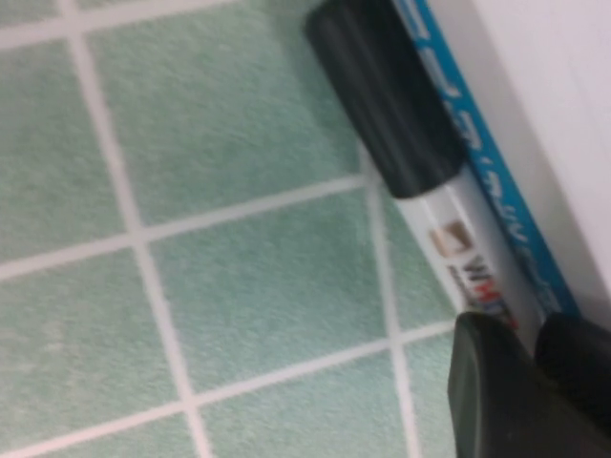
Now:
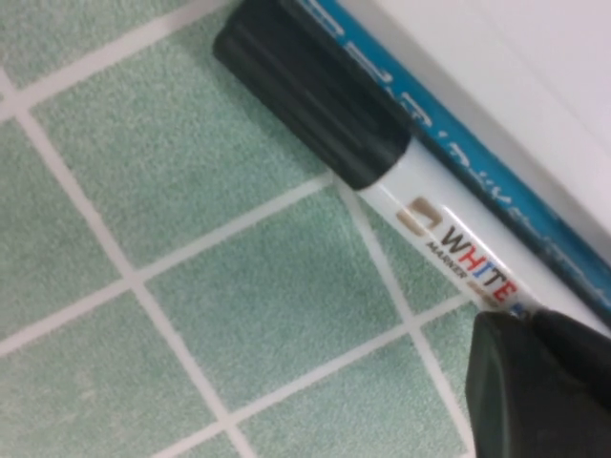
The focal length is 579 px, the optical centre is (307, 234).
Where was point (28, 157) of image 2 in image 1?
[64, 82]
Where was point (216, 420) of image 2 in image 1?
[178, 399]
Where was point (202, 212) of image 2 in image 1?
[229, 185]
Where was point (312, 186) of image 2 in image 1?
[343, 184]
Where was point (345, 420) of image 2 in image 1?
[306, 422]
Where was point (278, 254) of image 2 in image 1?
[289, 244]
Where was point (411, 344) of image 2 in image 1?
[390, 360]
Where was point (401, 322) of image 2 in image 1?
[386, 336]
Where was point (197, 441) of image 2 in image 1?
[155, 417]
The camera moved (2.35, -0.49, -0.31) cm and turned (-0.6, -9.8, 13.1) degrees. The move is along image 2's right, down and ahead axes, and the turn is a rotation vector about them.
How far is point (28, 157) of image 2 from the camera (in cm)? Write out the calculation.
In image 1: (64, 82)
Lens distortion: small
Without the rotation = (64, 82) rotated by (0.6, 9.8, -13.1) degrees = (146, 129)
Parallax in x = 146 - 28 = 118 px
Pixels from centre = 146 - 307 = -161 px
Depth = (focal length * move right - pixels from centre * move ahead) / parallax = (579 * 2.35 - (-161) * (-0.31)) / 118 = (1360.65 - 49.91) / 118 = 1310.74 / 118 = 11.1 cm
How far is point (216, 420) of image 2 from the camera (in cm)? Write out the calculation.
In image 1: (178, 399)
Lens distortion: small
Without the rotation = (178, 399) rotated by (0.6, 9.8, -13.1) degrees = (317, 403)
Parallax in x = 317 - 216 = 101 px
Pixels from centre = 317 - 307 = 10 px
Depth = (focal length * move right - pixels from centre * move ahead) / parallax = (579 * 2.35 - 10 * (-0.31)) / 101 = (1360.65 - (-3.1)) / 101 = 1363.75 / 101 = 13.5 cm
